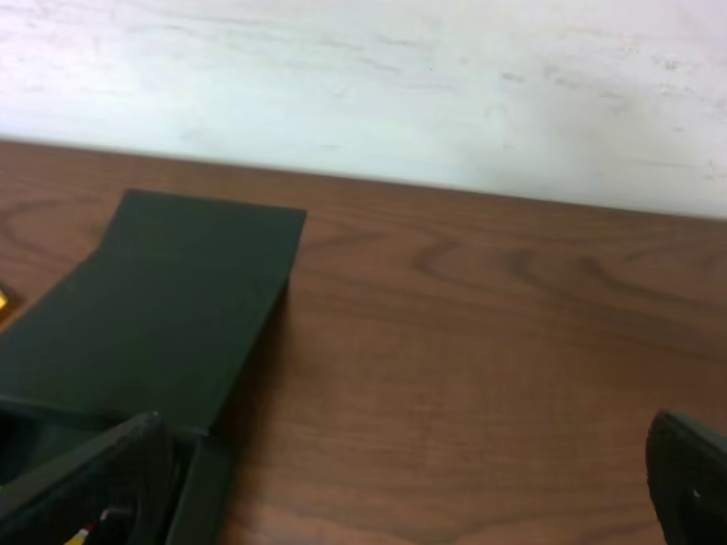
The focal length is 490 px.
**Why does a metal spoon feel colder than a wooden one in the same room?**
Metal conducts heat away from your hand faster than wood does.

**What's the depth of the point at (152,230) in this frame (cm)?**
52.3 centimeters

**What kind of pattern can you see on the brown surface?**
The brown surface has a wood-grain pattern with darker wavy lines.

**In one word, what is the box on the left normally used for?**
Storage

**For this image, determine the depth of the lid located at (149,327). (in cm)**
42.5 centimeters

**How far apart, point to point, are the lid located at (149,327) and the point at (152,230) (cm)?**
13.8 centimeters

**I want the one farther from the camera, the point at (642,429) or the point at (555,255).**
The point at (555,255)

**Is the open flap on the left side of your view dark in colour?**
Yes, it's dark.

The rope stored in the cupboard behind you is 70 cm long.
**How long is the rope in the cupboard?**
70 cm

